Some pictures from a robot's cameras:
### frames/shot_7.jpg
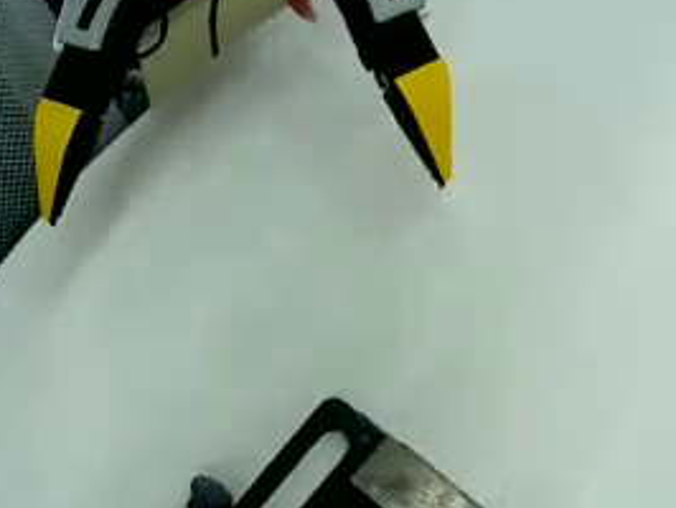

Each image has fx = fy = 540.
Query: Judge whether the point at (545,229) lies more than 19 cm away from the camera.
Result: Yes.
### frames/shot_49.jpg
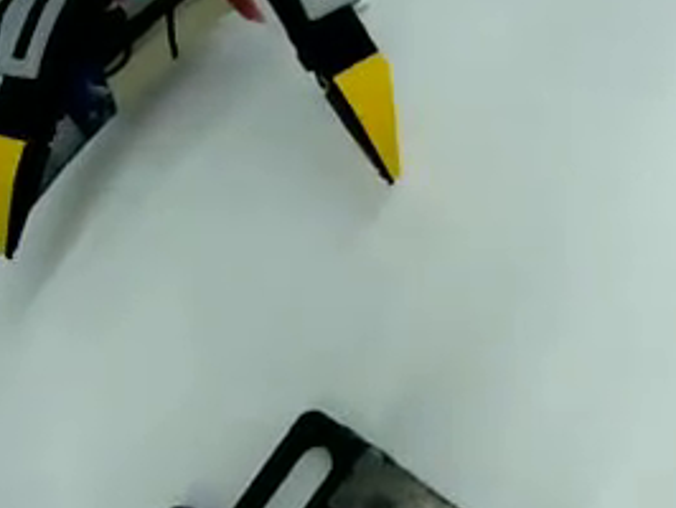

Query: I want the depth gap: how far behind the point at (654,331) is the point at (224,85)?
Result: About 7.6 cm.
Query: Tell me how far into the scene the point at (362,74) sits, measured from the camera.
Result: About 18.7 cm.
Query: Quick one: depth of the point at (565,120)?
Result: About 23.6 cm.
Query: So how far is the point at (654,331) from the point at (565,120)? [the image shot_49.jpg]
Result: About 10.8 cm.
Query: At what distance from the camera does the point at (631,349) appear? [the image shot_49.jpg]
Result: About 18.7 cm.
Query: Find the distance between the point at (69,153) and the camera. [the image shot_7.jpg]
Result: About 19.1 cm.
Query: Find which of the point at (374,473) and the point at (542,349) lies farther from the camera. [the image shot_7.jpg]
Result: The point at (542,349).
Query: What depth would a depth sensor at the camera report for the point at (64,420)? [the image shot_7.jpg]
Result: About 21.3 cm.
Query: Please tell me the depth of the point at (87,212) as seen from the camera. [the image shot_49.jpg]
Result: About 24.2 cm.
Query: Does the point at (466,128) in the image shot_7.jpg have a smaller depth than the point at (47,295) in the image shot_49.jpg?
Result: No.
